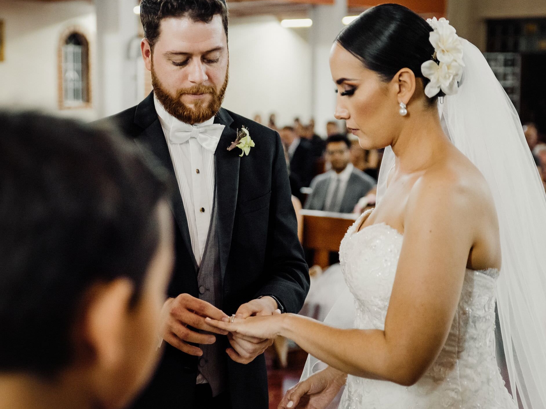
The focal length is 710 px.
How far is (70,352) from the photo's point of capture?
719mm

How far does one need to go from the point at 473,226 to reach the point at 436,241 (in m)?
0.12

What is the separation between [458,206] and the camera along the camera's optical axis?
158 cm

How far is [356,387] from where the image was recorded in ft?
6.42

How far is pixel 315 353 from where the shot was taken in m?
1.68

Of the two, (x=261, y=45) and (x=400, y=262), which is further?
(x=261, y=45)

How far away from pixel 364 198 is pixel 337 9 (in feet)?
28.7

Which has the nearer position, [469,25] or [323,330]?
[323,330]

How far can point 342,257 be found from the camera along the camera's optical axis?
1.96m

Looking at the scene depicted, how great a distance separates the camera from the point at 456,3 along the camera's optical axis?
58.1 feet

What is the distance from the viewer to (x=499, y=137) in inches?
83.8

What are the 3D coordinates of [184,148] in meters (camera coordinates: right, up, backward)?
(-0.26, 0.16, -2.08)

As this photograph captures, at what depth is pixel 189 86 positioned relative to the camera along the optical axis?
2003 millimetres

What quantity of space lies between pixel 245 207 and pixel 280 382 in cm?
314

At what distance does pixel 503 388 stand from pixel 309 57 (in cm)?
1778

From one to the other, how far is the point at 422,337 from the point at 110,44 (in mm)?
9771

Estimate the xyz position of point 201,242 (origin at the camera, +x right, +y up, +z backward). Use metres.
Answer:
(-0.20, -0.11, -2.02)

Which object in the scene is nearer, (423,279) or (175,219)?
(423,279)

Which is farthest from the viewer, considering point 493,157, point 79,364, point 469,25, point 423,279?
point 469,25

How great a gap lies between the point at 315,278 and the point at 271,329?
3834mm

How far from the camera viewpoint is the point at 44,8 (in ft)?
46.3

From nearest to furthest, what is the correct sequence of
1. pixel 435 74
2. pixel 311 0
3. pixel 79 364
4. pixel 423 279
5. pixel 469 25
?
pixel 79 364 → pixel 423 279 → pixel 435 74 → pixel 311 0 → pixel 469 25

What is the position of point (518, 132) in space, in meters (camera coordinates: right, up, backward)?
(0.74, 0.22, -2.18)
